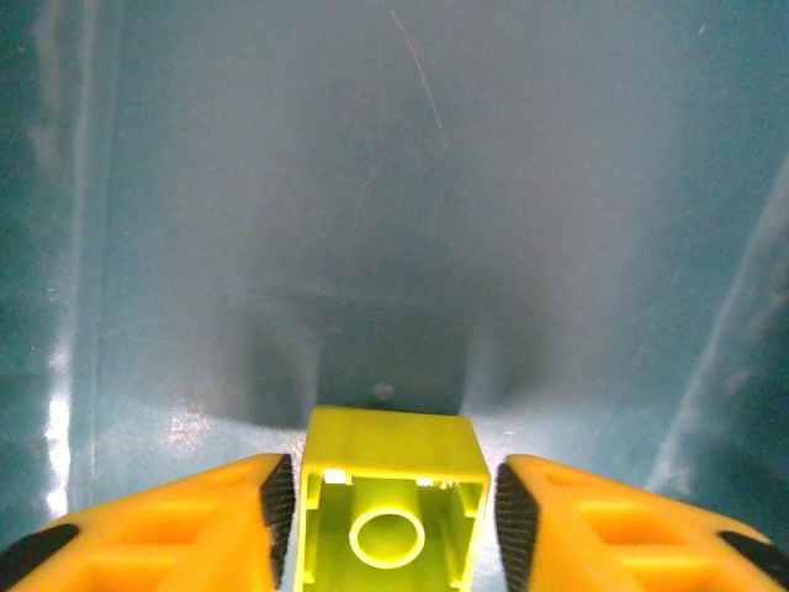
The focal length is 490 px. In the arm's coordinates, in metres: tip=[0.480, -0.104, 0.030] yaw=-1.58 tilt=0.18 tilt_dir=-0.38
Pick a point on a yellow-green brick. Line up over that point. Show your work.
Yellow-green brick: at (391, 454)
Where the gripper would land: (394, 476)
Gap right in the image ≈ -0.001 m
Gap up in the image ≈ 0.010 m
Image right, in the arm's axes = (cos(yaw), sin(yaw)) = (cos(-1.58), sin(-1.58)) = (-0.009, -1.000)
Image up, in the arm's axes = (-sin(yaw), cos(yaw)) = (1.000, -0.009)
Move = gap right × image right + gap up × image up = -0.001 × (-0.009, -1.000) + 0.010 × (1.000, -0.009) = (0.010, 0.001) m
New position = tip + move = (0.480, -0.104) + (0.010, 0.001) = (0.490, -0.103) m
Length of the move = √(0.010² + 0.001²) = 0.010 m
Lined up before the move (within 0.02 m)? 0.010 < 0.02, so yes
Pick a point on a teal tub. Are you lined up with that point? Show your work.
Teal tub: at (371, 185)
Where the gripper would land: (394, 476)
Gap right in the image ≈ -0.003 m
Gap up in the image ≈ 0.055 m
Image right, in the arm's axes = (cos(yaw), sin(yaw)) = (cos(-1.58), sin(-1.58)) = (-0.009, -1.000)
Image up, in the arm's axes = (-sin(yaw), cos(yaw)) = (1.000, -0.009)
Move = gap right × image right + gap up × image up = -0.003 × (-0.009, -1.000) + 0.055 × (1.000, -0.009) = (0.055, 0.003) m
New position = tip + move = (0.480, -0.104) + (0.055, 0.003) = (0.535, -0.101) m
Length of the move = √(0.055² + 0.003²) = 0.055 m
Lined up (within 0.02 m)? 0.055 ≥ 0.02, so no
